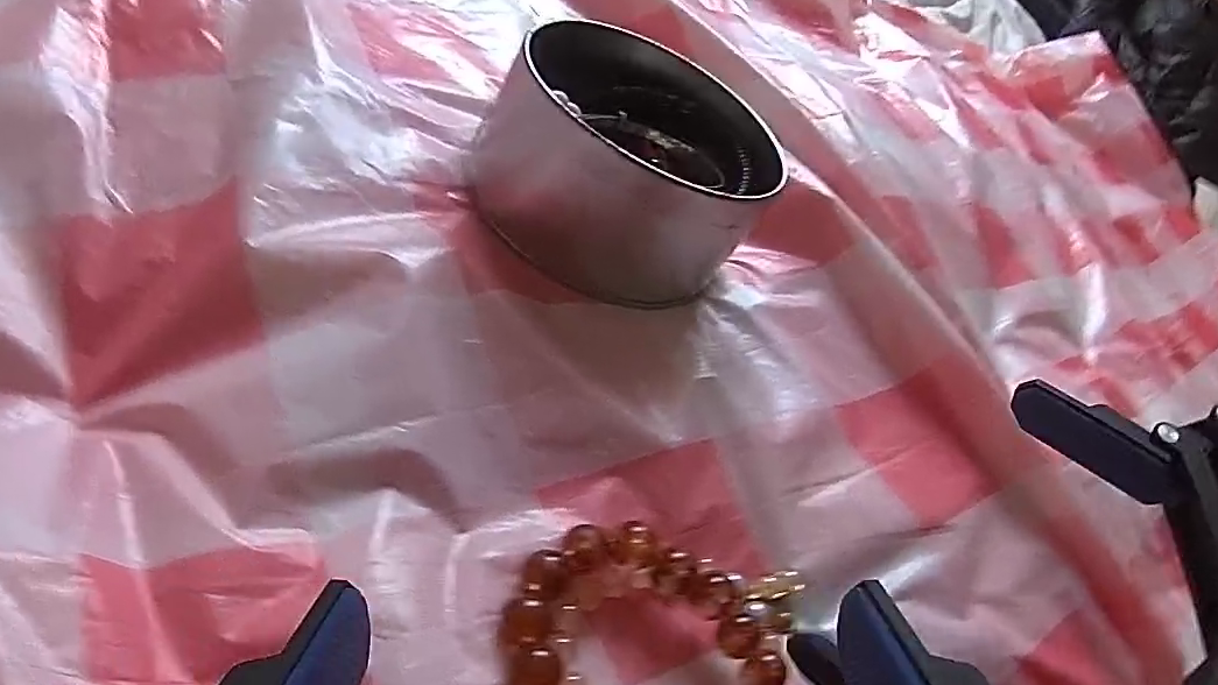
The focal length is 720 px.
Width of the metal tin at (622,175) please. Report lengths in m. 0.088 meters
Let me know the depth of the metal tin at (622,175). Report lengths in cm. 19.0 centimeters
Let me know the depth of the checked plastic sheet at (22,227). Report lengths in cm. 14.3 centimeters
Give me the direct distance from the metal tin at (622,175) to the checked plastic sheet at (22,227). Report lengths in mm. 169 millimeters
